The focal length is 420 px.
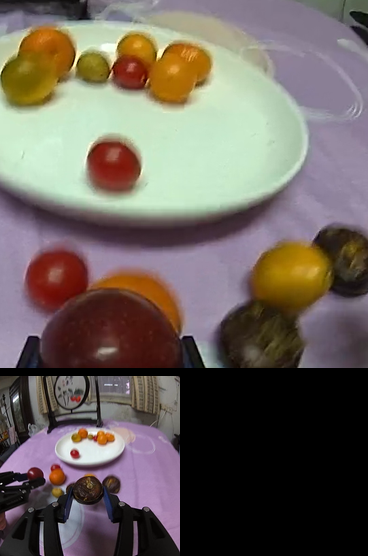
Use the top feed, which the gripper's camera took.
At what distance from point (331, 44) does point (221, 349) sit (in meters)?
0.482

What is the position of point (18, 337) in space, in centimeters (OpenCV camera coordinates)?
(-7.2, 6.8, 16.6)

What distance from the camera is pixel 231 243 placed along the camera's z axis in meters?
0.241

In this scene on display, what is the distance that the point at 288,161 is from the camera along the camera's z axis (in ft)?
0.880

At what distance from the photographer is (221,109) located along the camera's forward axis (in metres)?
0.346

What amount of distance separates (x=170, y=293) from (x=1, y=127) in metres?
0.175

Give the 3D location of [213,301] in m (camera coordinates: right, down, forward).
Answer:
(0.016, 0.059, 0.207)

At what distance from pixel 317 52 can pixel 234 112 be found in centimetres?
22.6

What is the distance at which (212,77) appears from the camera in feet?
1.225

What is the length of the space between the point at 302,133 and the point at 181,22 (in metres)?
0.247

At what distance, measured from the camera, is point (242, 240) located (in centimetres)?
24.5

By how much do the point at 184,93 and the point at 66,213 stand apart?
15.9cm

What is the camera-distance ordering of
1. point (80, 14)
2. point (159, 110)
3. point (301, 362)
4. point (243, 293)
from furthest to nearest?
1. point (80, 14)
2. point (159, 110)
3. point (243, 293)
4. point (301, 362)

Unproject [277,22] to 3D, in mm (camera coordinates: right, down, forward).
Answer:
(136, -225, 544)

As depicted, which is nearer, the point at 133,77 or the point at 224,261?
the point at 224,261

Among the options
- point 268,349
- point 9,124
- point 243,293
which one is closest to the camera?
point 268,349

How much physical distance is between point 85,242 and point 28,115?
0.395ft

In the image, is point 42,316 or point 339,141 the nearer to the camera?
point 42,316

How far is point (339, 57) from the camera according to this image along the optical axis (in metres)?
0.499

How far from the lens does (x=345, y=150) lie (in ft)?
1.144

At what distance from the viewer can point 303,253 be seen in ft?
0.655

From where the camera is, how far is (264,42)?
18.68 inches

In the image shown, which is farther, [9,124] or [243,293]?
[9,124]
